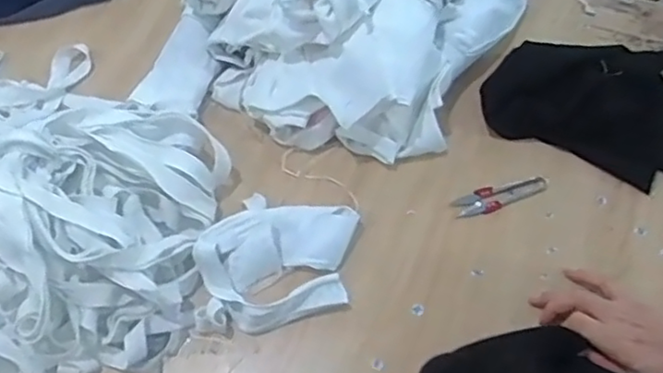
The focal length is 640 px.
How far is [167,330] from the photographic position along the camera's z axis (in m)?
0.614

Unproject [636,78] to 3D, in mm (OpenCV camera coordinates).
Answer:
(328, -116, 692)

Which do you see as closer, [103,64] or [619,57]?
[619,57]

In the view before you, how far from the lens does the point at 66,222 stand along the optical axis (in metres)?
0.581

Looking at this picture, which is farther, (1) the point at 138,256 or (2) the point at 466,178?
(2) the point at 466,178

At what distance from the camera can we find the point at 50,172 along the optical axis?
60.1 cm

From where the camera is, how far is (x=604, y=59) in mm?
699

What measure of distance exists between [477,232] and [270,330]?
228mm

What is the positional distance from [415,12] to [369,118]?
0.388 feet

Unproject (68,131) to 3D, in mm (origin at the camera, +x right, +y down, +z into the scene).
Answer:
(-249, -52, 611)

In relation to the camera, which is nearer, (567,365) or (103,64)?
(567,365)

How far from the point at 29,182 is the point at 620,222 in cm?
56.3

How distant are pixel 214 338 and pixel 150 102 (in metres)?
0.292

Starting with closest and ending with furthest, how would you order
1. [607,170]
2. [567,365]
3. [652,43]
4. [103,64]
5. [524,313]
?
[567,365], [524,313], [607,170], [652,43], [103,64]

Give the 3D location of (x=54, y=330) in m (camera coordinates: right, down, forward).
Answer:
(-0.252, 0.131, 0.586)

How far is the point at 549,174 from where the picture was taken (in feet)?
2.201

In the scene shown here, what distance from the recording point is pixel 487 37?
2.371 feet

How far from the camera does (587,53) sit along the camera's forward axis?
701 mm

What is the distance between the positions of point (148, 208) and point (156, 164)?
5.5cm

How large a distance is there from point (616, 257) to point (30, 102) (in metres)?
0.657

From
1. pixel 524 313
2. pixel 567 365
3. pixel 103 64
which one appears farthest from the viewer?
pixel 103 64

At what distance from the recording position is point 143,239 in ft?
2.043

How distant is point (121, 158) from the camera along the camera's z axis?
0.624 m
